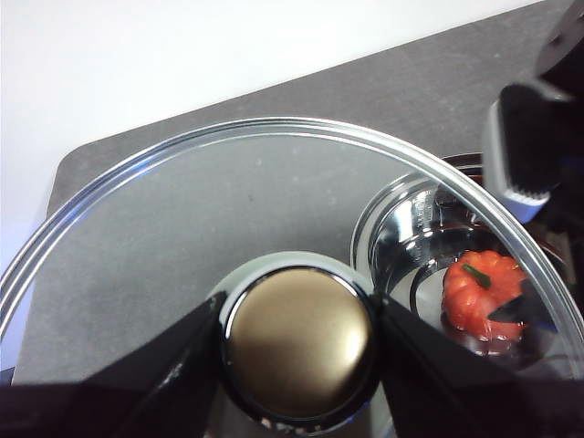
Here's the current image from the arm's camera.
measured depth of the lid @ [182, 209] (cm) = 65.9
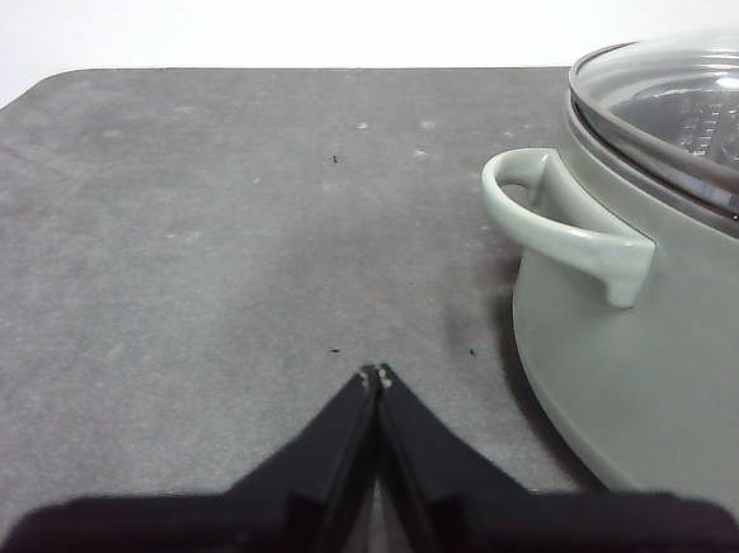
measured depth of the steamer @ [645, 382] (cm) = 18.5
